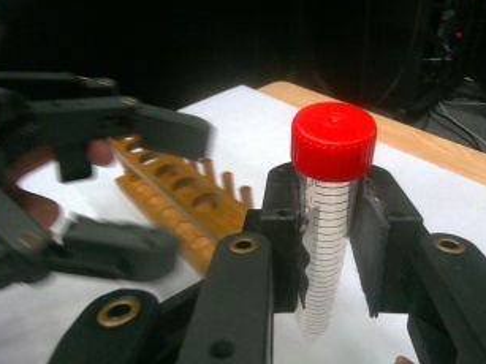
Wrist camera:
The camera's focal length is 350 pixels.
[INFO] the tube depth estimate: 0.093 m
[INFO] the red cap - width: 0.019 m
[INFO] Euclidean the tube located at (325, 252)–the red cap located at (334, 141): 0.035 m
